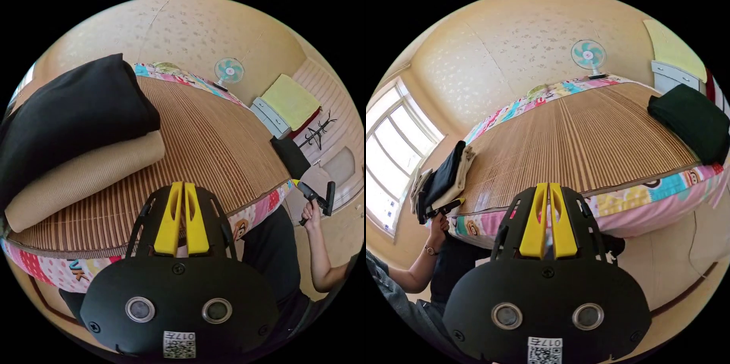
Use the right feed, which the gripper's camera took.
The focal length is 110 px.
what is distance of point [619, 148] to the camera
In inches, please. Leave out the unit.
9.8
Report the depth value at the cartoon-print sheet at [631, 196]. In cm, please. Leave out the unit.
17.7
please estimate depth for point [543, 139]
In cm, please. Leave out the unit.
40.4
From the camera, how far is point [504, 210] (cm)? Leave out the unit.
28.0
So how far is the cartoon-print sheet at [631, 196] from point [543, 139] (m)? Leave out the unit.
0.343
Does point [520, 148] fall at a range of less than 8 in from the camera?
No.
